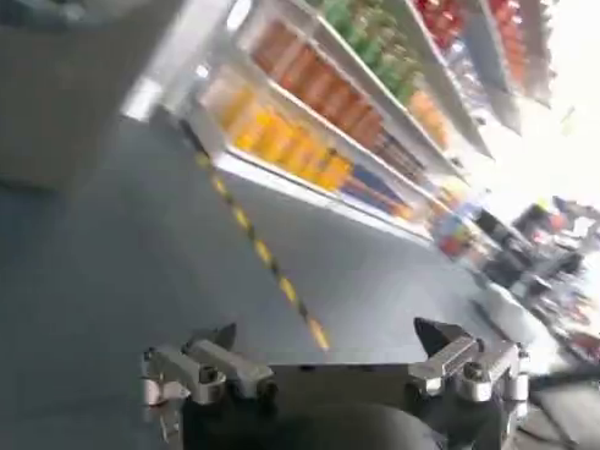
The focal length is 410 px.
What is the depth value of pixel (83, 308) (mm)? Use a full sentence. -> Pixel (83, 308) has a depth from the camera of 729mm.
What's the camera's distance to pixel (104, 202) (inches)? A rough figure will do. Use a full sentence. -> The estimated depth of pixel (104, 202) from the camera is 41in.
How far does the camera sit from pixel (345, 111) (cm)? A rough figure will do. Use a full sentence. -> The distance between the lens and pixel (345, 111) is 199cm.
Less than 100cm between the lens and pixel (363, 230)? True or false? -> false
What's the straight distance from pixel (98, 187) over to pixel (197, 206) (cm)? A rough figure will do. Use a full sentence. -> Measured point to point, pixel (98, 187) and pixel (197, 206) are 37cm apart.
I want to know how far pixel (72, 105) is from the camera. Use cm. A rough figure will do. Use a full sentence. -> The distance from the camera to pixel (72, 105) is 78cm.
